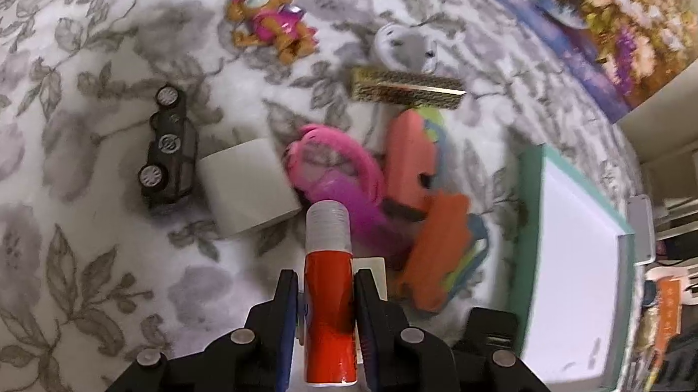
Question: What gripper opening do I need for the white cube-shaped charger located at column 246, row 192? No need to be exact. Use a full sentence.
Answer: The white cube-shaped charger located at column 246, row 192 is roughly 4 cm across.

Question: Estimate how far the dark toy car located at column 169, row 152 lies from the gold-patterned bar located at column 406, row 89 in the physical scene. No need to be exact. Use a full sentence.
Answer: The dark toy car located at column 169, row 152 lies at a distance from the gold-patterned bar located at column 406, row 89 of about 15 cm.

